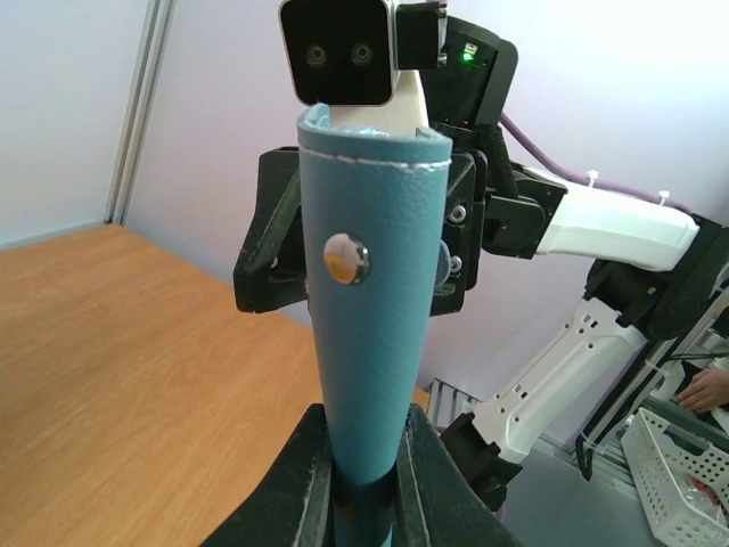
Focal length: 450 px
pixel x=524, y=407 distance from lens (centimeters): 47
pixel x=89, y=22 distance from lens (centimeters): 67
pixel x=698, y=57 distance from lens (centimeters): 60
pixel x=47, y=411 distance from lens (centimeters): 48
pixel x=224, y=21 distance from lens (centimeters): 75
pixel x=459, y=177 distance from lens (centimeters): 18
